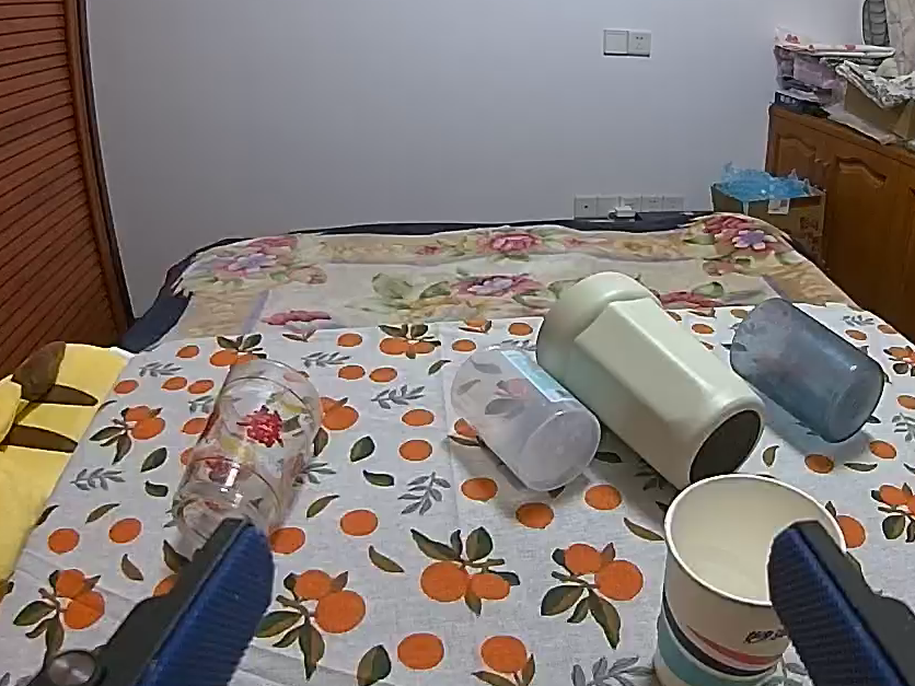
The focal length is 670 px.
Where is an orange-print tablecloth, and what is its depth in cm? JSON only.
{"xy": [486, 667], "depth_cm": 26.9}
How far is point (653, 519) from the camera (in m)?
0.36
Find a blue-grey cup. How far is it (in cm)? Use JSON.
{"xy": [803, 367], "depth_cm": 41.8}
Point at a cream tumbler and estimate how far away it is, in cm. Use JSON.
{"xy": [645, 378], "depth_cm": 36.8}
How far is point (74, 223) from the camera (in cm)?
105.0
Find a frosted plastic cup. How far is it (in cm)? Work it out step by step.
Position in the image: (524, 416)
Edge pixels: (468, 360), (581, 473)
Span in pixels = sqrt((581 - 468)^2 + (473 - 360)^2) = 160 px
Real span: about 9.4 cm
Depth = focal length * real span / span in pixels = 670 * 9.4 / 160 = 39.4 cm
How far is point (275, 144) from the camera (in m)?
2.08
